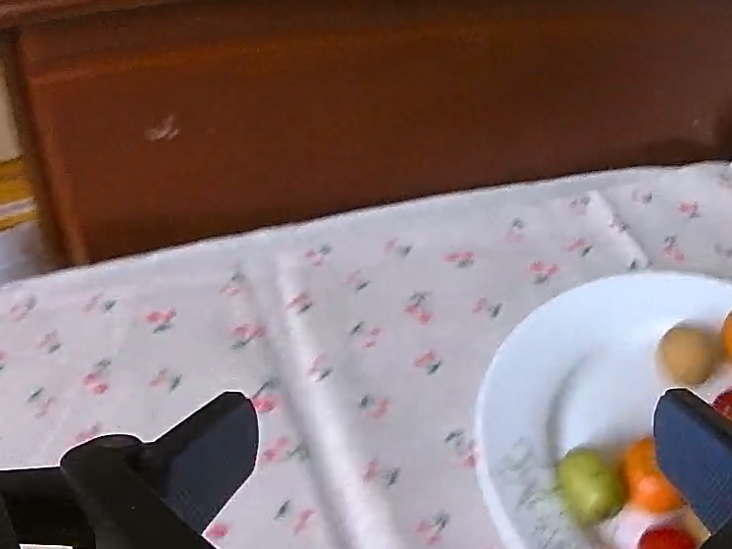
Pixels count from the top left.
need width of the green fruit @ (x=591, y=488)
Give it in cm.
2.3 cm
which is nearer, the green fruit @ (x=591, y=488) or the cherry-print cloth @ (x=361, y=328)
The green fruit
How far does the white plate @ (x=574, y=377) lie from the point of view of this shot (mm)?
321 mm
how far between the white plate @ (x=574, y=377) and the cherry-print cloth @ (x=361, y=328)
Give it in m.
0.101 m
